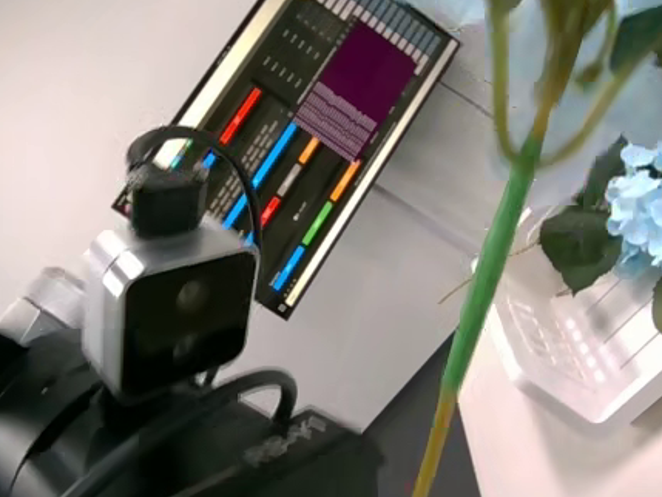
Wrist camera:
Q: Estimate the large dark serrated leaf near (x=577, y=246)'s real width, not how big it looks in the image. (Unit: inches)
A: 2.7
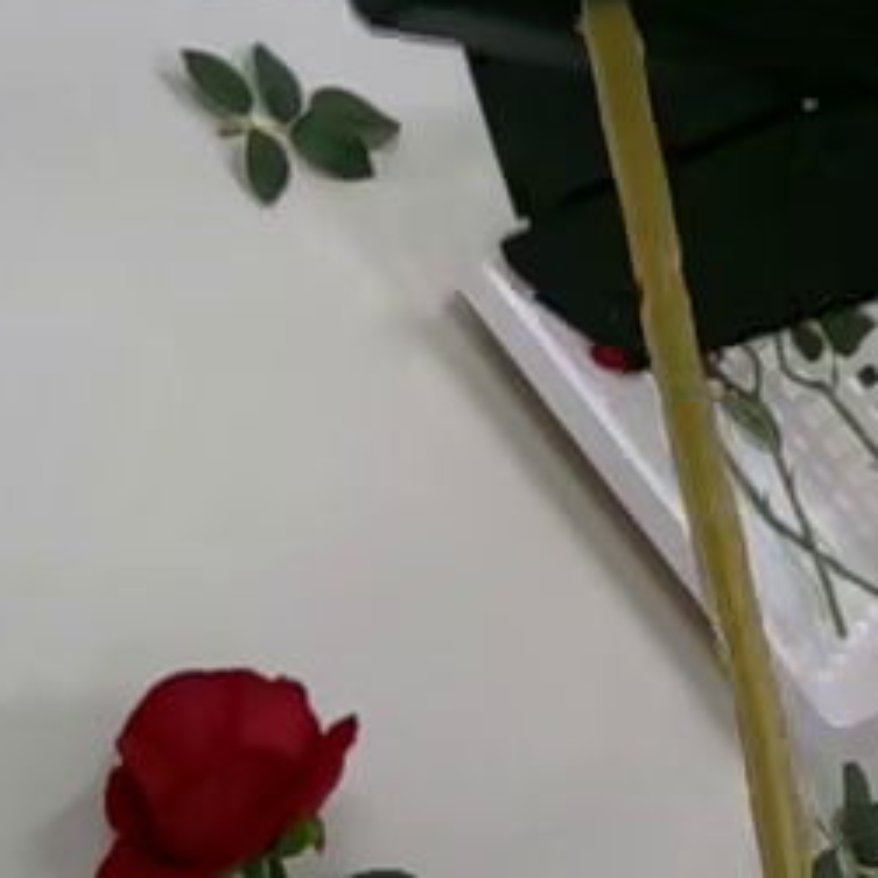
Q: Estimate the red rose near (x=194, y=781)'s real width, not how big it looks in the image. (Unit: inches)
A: 3.1
